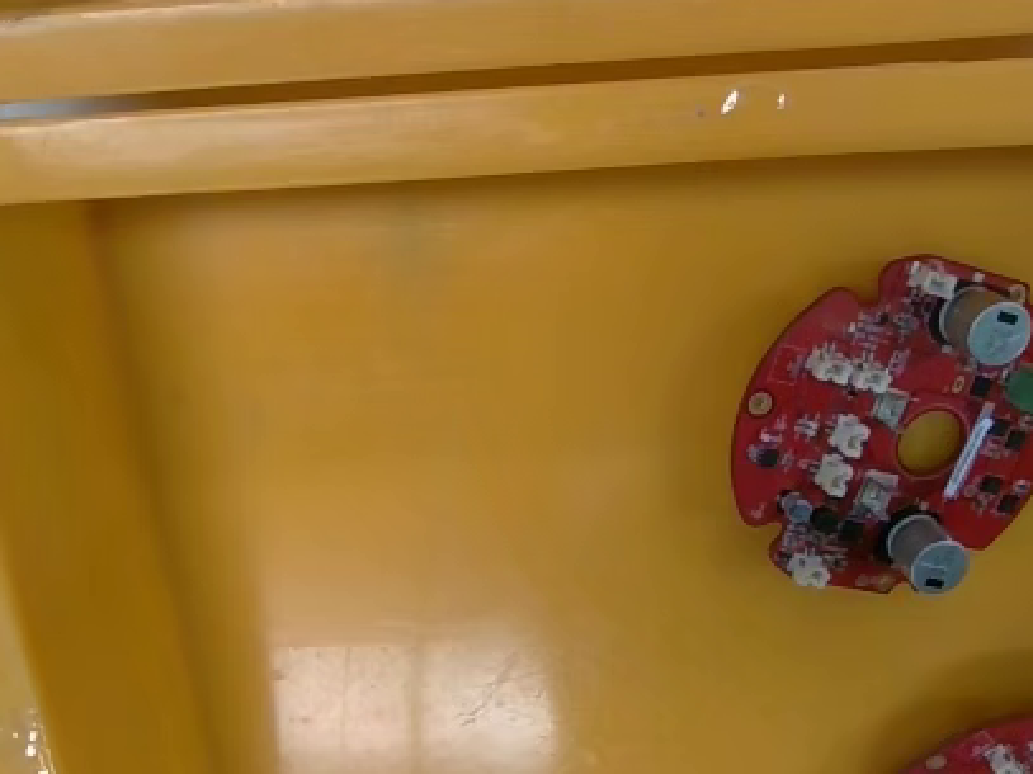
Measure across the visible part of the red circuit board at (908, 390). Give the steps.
True span: about 9.1 cm
Endpoints: (850, 588), (947, 259)
Apparent span = sqrt((947 - 850)^2 + (588 - 259)^2) = 343 px
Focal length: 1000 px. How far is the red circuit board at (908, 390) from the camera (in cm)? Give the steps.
Depth = focal length * true span / apparent span = 1000 * 9.1 / 343 = 26.5 cm
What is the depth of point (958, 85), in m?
0.174
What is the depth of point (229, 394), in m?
0.260
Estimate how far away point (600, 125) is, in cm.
17.6
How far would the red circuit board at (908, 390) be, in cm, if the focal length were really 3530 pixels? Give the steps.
Depth = focal length * true span / apparent span = 3530 * 9.1 / 343 = 93.7 cm
